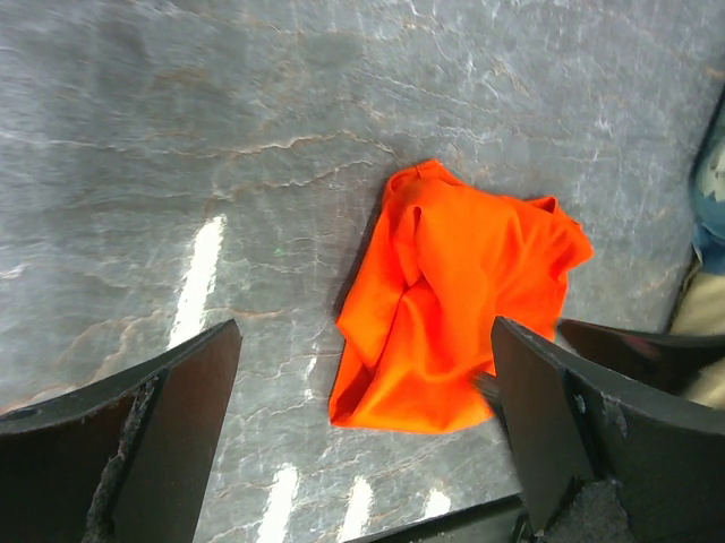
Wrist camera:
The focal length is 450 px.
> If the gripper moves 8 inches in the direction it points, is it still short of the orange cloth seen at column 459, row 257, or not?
Nope
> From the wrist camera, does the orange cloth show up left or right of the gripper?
Right
